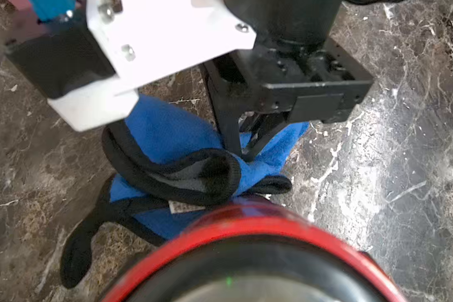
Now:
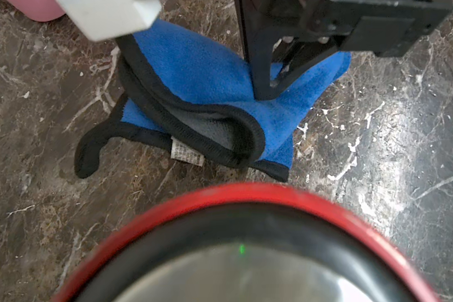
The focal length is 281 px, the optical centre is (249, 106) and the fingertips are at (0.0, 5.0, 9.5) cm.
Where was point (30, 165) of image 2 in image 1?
[15, 159]
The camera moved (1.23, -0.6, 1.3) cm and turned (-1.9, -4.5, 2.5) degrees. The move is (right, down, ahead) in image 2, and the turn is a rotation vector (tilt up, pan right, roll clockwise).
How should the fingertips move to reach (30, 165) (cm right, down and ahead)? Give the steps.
Same point in image 1: (15, 159)
Lens distortion: small
Without the rotation = (15, 159) rotated by (1.9, 4.5, -2.5) degrees = (53, 156)
Disparity in x = 53 − 30 = 23 px
Pixels from centre = 53 − 249 = -196 px
Depth = (focal length × move right − pixels from centre × move ahead) ÷ disparity = (281 × 1.23 − (-196) × 1.3) ÷ 23 = (345.63 − (-254.8)) ÷ 23 = 600.43 ÷ 23 = 26.1 cm
Right of the camera ≈ -20.4 cm
Down from the camera ≈ 5.2 cm
Offset = (right, down, depth) − fingertips = (-20.4, 5.2, 26.1) − (0.0, 5.0, 9.5) = (-20.4, 0.2, 16.6) cm
Would the fingertips close on that exact spot? no
